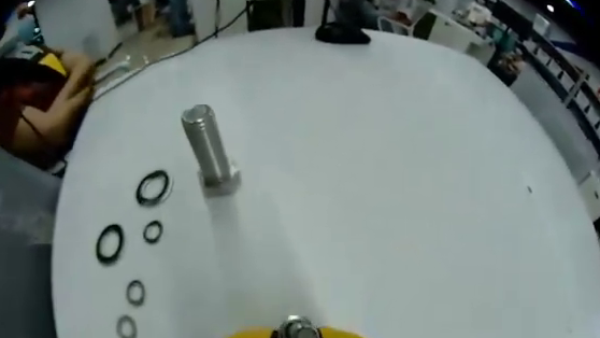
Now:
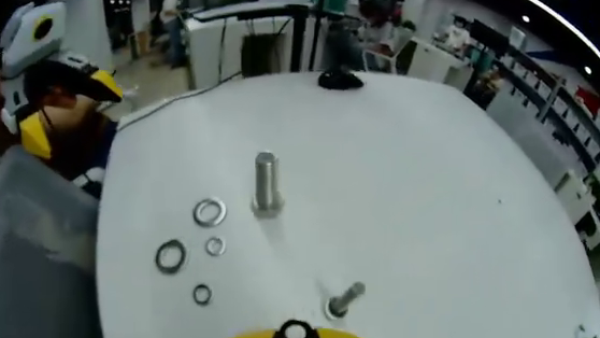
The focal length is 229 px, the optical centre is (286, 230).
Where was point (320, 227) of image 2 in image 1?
[288, 208]
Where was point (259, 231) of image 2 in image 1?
[206, 213]
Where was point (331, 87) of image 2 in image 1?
[330, 41]
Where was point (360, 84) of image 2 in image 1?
[366, 40]
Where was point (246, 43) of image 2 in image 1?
[249, 10]
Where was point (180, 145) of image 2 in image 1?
[143, 111]
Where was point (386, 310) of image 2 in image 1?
[369, 333]
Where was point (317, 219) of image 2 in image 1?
[285, 196]
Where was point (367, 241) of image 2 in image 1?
[353, 231]
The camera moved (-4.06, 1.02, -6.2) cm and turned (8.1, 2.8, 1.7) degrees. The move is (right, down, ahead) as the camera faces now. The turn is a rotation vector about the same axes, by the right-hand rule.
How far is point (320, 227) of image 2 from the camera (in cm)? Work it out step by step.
In image 1: (288, 208)
Lens distortion: small
Corrected for the turn = (288, 208) rotated by (-8.1, -2.8, -1.7) degrees = (277, 241)
Shift in x = 277 - 320 = -43 px
Pixels from centre = 277 - 286 = -9 px
Depth = (focal length * move right - pixels from centre * move ahead) / shift = (229 * (-4.06) - (-9) * (-6.2)) / (-43) = (-929.74 - 55.8) / (-43) = -985.54 / (-43) = 22.9 cm
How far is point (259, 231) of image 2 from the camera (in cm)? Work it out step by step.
In image 1: (206, 213)
Lens distortion: small
Corrected for the turn = (206, 213) rotated by (-8.1, -2.8, -1.7) degrees = (193, 248)
Shift in x = 193 - 259 = -66 px
Pixels from centre = 193 - 286 = -93 px
Depth = (focal length * move right - pixels from centre * move ahead) / shift = (229 * (-4.06) - (-93) * (-6.2)) / (-66) = (-929.74 - 576.6) / (-66) = -1506.34 / (-66) = 22.8 cm
